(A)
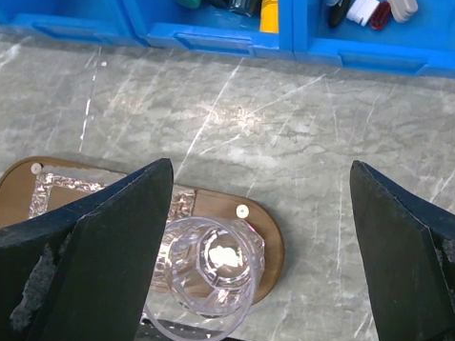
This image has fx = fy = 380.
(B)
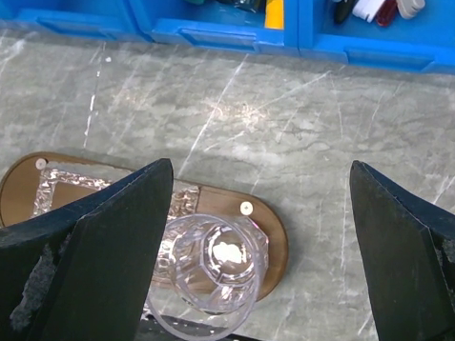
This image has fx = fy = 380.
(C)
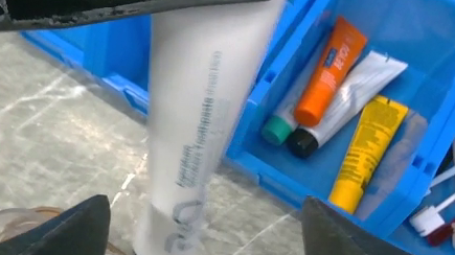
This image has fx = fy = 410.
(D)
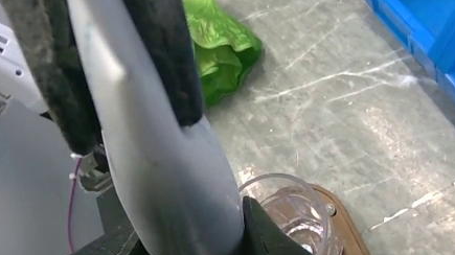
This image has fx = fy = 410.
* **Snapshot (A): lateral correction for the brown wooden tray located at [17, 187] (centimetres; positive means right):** -25.9
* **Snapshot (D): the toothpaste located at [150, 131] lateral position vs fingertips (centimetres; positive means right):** -0.6
